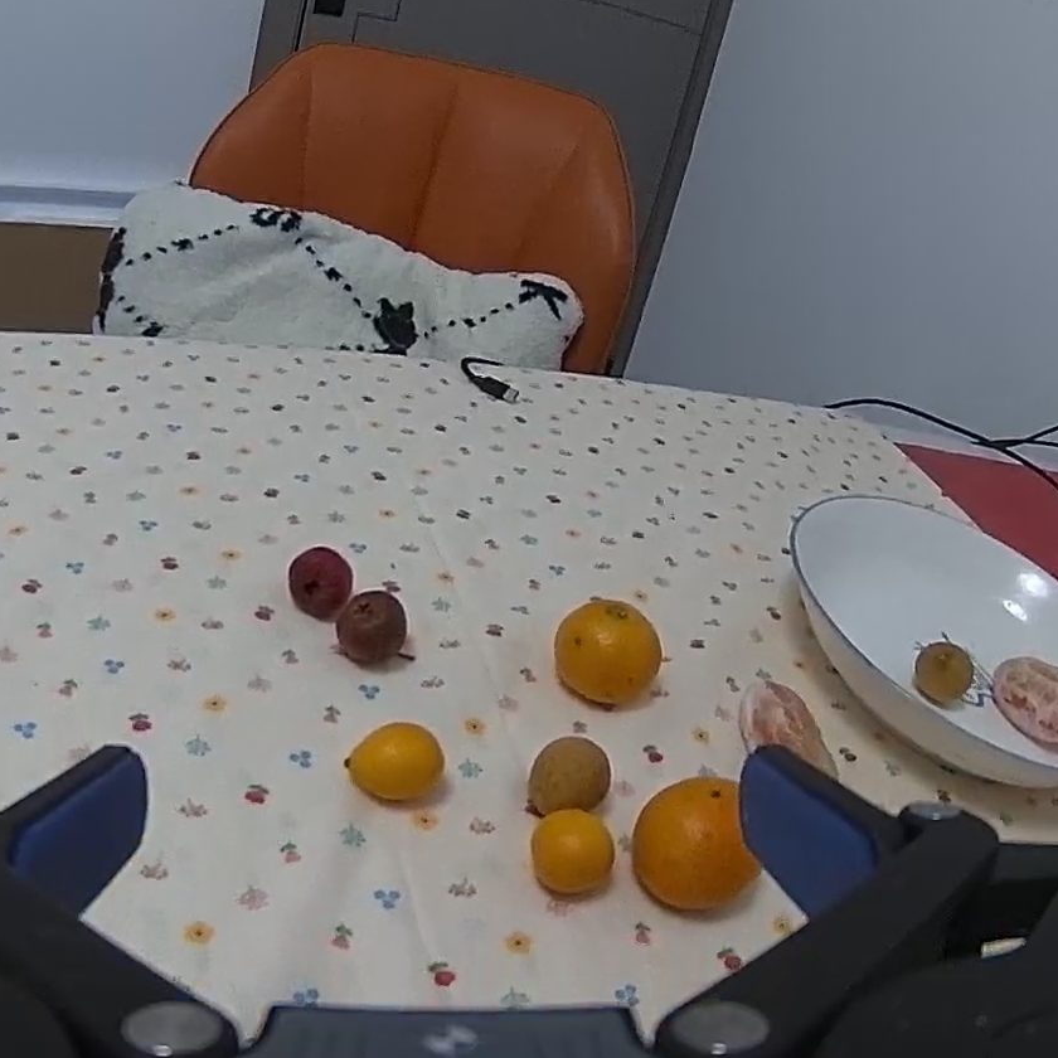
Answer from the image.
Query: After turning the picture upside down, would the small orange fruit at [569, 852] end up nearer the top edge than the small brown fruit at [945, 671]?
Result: Yes.
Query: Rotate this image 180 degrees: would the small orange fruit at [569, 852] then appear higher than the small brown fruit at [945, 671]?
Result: Yes.
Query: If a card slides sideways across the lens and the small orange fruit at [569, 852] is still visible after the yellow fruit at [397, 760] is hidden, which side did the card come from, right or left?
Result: Left.
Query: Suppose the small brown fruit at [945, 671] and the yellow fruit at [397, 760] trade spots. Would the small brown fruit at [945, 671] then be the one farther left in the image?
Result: Yes.
